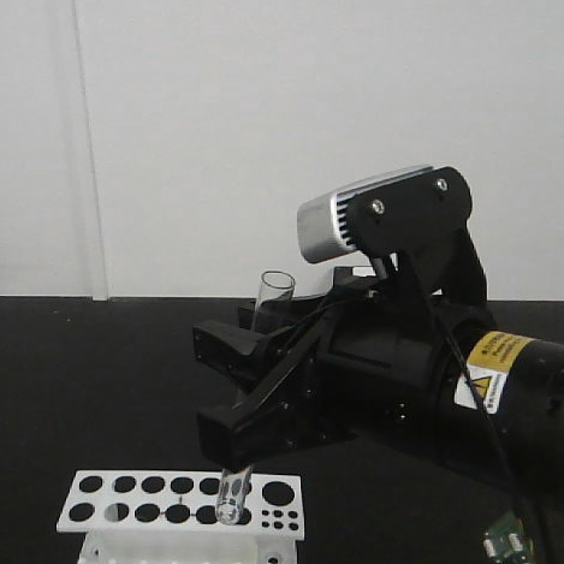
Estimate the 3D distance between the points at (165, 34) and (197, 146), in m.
0.174
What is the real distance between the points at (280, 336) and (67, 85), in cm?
78.3
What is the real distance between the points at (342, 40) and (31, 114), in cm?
50.1
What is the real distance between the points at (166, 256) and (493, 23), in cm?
63.4
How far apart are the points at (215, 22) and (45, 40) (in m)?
0.261
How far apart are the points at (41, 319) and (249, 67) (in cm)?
55.5
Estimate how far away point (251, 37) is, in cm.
89.2
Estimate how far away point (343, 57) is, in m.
0.903
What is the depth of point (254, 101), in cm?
93.1
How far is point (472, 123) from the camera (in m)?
0.947
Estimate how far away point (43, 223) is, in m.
1.021
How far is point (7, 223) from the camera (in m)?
1.030
